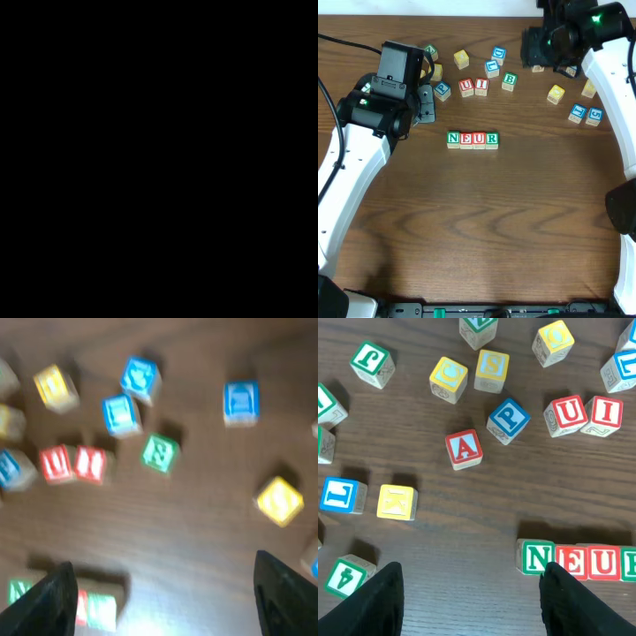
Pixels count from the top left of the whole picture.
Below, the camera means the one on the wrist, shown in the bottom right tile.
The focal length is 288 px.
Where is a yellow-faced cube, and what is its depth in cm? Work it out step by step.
Pixel: (396, 502)
Endpoints: (395, 520), (399, 486)
Size in the image = √((399 − 395)² + (520 − 486)²) = 34 px
Physical size ≈ 3.0 cm
Depth = focal length × physical size ÷ size in the image = 288 × 3.0 ÷ 34 = 25.4 cm
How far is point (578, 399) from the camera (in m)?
0.28
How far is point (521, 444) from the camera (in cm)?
30.6
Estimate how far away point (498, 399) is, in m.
0.31
